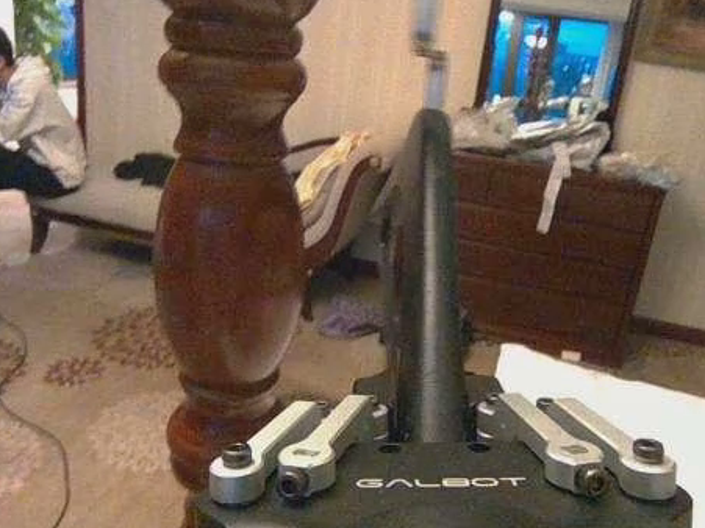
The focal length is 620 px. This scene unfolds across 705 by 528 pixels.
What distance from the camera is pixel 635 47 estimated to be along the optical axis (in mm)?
2911

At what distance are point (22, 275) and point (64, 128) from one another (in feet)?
2.510

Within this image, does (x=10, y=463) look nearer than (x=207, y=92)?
No

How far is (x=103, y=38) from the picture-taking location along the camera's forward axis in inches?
148.19

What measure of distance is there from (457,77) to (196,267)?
3065mm

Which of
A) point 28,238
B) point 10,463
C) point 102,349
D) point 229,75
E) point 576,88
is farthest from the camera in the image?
point 28,238

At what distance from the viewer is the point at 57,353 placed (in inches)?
98.89

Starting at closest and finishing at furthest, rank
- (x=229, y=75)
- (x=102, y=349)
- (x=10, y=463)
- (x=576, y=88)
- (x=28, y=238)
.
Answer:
1. (x=229, y=75)
2. (x=10, y=463)
3. (x=102, y=349)
4. (x=576, y=88)
5. (x=28, y=238)

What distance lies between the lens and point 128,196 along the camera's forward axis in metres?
3.255

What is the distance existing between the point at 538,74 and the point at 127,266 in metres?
2.401

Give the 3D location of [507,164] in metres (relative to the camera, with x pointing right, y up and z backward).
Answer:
(0.713, 0.457, -2.785)

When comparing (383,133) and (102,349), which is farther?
(383,133)

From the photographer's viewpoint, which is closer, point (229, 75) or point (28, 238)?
point (229, 75)

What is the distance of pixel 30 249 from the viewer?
3480 mm

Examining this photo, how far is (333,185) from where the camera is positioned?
283.0 cm

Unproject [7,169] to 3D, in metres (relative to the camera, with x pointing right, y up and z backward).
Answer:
(-1.671, 0.461, -3.061)

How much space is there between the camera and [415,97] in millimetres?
3265

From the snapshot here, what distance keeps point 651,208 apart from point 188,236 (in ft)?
8.979

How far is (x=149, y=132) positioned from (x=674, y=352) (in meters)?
3.296

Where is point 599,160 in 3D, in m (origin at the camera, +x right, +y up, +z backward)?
(1.147, 0.483, -2.781)

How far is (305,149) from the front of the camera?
3526 mm

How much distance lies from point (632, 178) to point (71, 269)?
2.815m

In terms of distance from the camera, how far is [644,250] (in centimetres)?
271.6
